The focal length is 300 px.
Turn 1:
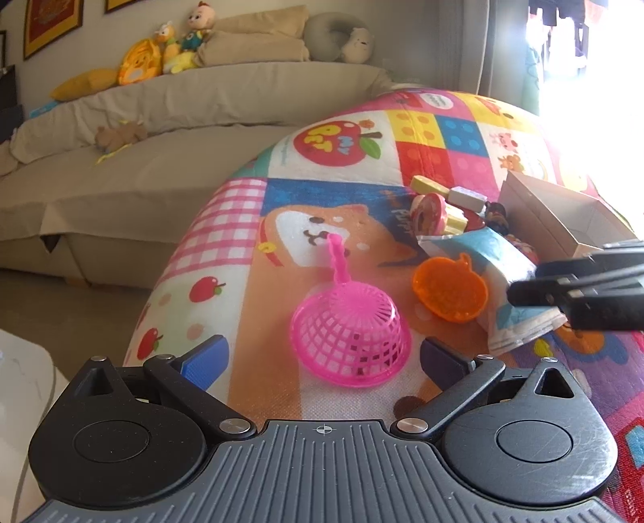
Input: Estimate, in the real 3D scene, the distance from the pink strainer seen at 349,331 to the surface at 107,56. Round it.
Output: about 192 centimeters
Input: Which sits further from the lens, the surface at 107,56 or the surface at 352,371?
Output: the surface at 107,56
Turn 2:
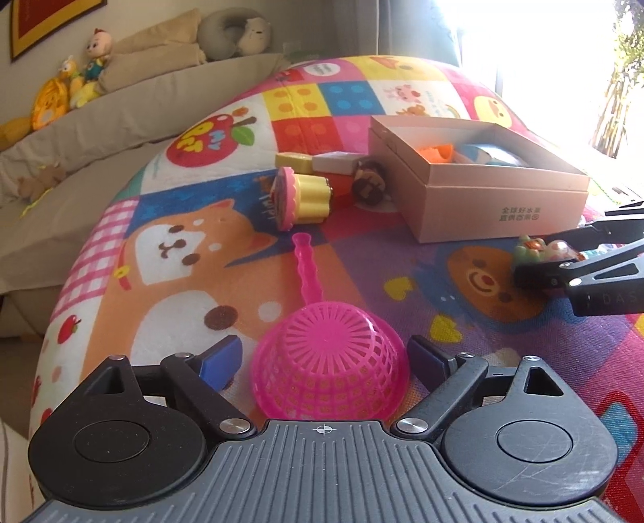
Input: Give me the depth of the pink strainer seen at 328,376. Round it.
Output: about 11 centimeters
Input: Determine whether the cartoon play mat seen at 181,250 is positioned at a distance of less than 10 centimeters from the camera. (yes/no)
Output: no
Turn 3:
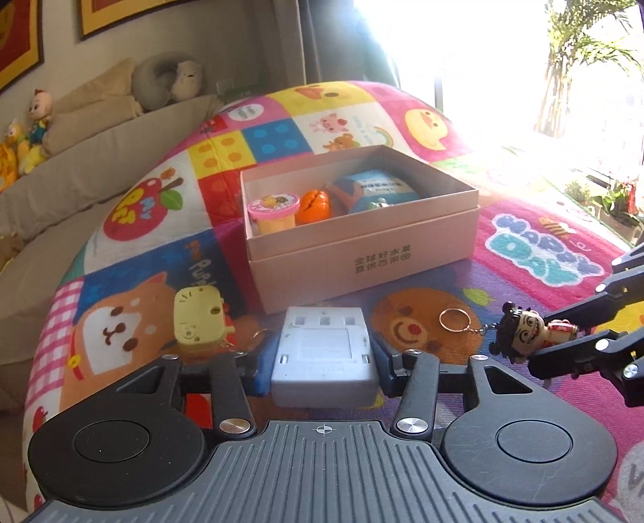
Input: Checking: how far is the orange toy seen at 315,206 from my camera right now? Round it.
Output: about 33 centimeters
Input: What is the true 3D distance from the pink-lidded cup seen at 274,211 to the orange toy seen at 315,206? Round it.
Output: about 6 centimeters
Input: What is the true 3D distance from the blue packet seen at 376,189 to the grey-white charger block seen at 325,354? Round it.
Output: about 23 centimeters
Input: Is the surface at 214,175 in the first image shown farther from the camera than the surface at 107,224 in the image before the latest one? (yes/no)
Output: yes
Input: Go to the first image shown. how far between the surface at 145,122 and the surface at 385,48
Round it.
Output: about 116 centimeters
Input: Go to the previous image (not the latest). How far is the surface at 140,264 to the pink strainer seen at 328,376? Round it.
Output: about 21 centimeters
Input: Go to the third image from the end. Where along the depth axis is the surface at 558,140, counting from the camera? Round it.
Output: about 54 centimeters
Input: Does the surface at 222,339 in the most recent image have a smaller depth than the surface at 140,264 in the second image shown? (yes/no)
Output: yes
